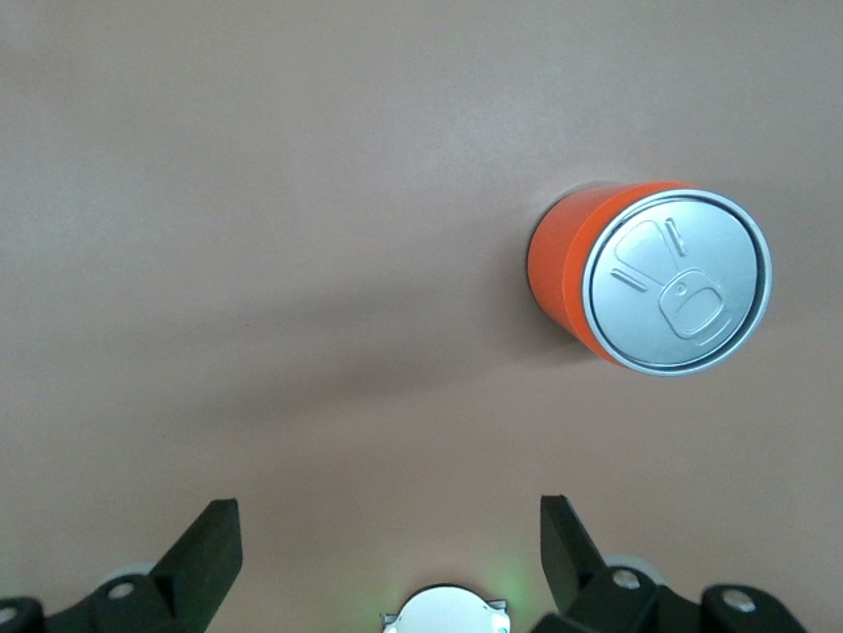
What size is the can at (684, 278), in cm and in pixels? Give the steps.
Real size ≈ 23.9 cm
Edge pixels: (528, 278), (771, 278)
Apparent size = 771 - 528 = 243 px
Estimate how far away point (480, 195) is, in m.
0.614
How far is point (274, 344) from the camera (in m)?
0.661
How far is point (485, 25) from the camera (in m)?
0.571
